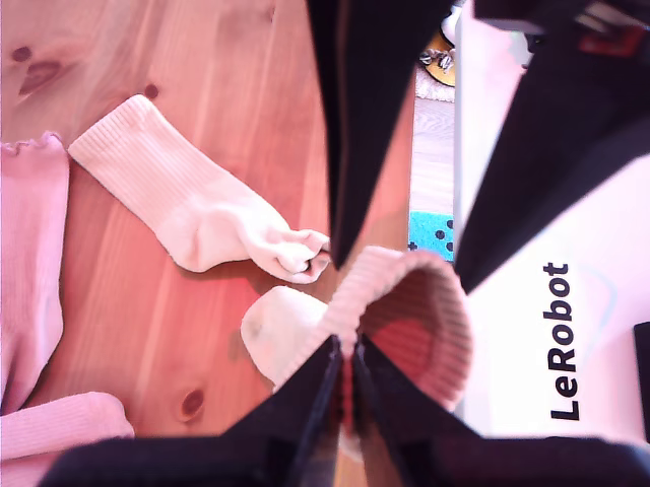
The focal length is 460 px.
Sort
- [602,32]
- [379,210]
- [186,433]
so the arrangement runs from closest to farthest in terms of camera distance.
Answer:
[602,32]
[186,433]
[379,210]

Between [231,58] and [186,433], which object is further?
[231,58]

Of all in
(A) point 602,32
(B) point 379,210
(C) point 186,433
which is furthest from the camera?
(B) point 379,210

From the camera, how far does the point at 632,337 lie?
329 mm

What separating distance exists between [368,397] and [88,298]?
0.928ft

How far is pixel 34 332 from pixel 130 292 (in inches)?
2.46

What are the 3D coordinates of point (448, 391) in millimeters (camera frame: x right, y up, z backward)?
(33, -40, -131)

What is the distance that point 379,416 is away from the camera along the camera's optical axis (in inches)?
3.47

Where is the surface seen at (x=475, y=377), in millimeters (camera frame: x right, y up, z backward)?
(98, -88, -315)

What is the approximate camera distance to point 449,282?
12.8 cm

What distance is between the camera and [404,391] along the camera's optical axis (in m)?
0.096

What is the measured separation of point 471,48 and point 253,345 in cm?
31.6

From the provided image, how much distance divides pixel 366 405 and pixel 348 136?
0.061 metres

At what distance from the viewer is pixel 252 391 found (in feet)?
1.022

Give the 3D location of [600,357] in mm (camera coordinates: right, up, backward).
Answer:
(188, -76, -323)

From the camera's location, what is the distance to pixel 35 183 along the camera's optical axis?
335 millimetres

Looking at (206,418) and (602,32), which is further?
(206,418)

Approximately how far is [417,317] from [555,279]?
240mm

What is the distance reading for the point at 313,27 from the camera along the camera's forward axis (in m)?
0.126

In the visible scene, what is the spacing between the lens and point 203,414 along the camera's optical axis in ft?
0.997

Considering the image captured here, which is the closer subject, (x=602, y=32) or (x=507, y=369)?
(x=602, y=32)

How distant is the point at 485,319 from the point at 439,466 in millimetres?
291

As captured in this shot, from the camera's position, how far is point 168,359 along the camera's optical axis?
0.312 meters
